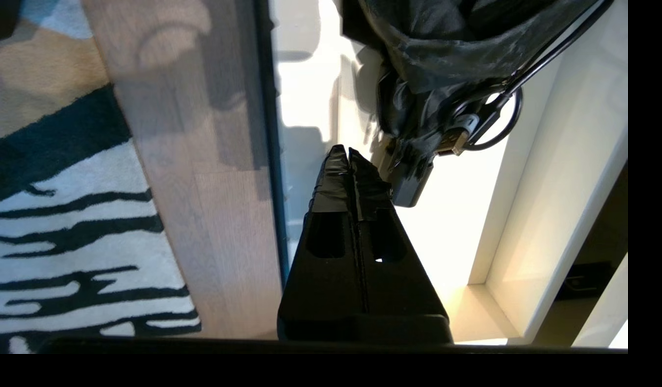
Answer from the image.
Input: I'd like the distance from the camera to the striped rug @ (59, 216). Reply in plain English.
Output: Maybe 571 mm.
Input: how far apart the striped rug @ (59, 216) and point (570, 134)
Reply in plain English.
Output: 749 mm or so.
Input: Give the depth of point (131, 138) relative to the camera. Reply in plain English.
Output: 521 mm or so.
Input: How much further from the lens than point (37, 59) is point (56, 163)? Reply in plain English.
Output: By about 73 mm.
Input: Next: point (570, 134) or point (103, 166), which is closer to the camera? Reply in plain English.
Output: It's point (570, 134).
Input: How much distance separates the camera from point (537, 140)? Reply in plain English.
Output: I'd estimate 271 mm.
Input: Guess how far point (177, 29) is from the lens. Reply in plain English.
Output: Approximately 456 mm.
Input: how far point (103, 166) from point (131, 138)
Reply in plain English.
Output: I get 75 mm.
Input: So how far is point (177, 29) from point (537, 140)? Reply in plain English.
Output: They're about 471 mm apart.
